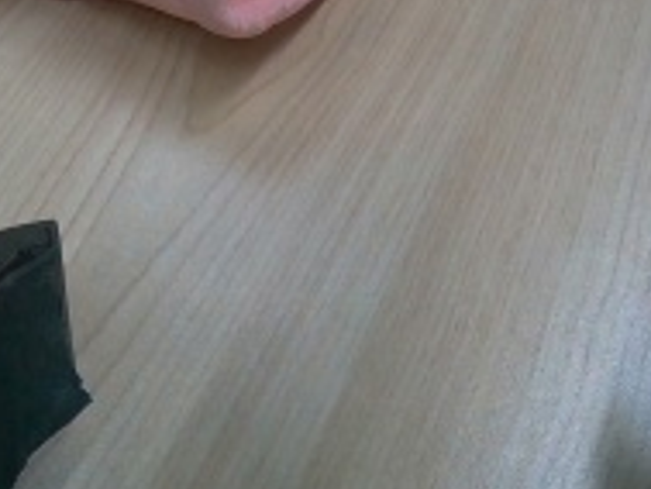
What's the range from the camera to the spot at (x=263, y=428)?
The distance from the camera to the spot at (x=263, y=428) is 4.6 in.
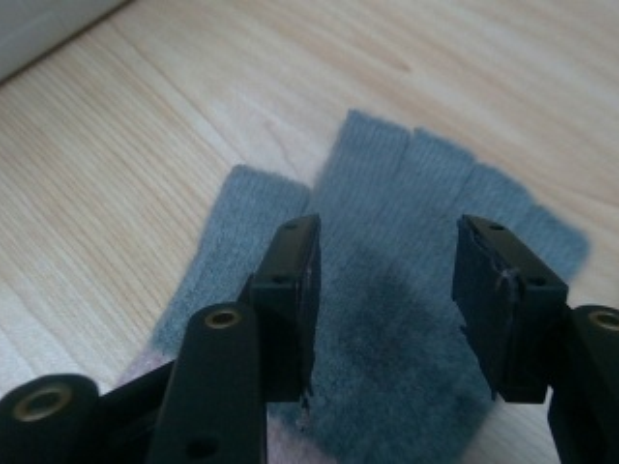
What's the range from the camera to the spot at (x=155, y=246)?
The distance from the camera to the spot at (x=155, y=246) is 5.7 in.
